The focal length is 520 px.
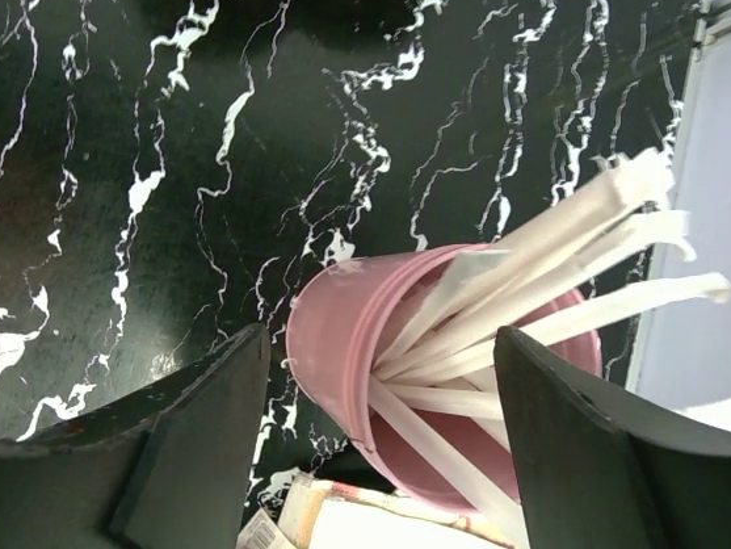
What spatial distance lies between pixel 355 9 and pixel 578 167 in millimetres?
207

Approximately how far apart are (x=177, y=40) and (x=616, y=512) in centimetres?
33.0

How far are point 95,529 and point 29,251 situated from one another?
273 millimetres

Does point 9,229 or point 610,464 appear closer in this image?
point 610,464

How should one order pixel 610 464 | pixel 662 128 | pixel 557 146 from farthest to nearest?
pixel 662 128
pixel 557 146
pixel 610 464

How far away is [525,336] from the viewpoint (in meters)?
0.133

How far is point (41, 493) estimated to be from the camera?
0.172 ft

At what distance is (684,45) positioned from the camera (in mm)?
437

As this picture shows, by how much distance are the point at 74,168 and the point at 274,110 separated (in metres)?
0.120

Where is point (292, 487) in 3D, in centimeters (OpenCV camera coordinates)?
(-4.4, 12.9, 31.3)

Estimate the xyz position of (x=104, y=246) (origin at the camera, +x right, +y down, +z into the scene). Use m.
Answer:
(-0.148, -0.016, 0.296)

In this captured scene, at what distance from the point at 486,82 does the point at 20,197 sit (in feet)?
1.008

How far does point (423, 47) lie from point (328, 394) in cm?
25.5

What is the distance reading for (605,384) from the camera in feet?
0.319

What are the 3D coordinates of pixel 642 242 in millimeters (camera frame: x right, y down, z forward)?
(83, -10, 149)

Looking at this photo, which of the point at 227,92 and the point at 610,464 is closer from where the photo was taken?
the point at 610,464

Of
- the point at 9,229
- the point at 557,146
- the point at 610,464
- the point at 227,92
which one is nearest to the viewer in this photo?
the point at 610,464

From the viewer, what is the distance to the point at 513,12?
0.382m

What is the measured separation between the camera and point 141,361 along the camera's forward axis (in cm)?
30.2

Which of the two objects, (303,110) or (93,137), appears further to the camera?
(303,110)

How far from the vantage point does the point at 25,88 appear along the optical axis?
285 mm

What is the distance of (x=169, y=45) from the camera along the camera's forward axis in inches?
12.11

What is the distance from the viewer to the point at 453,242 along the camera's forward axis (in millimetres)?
365
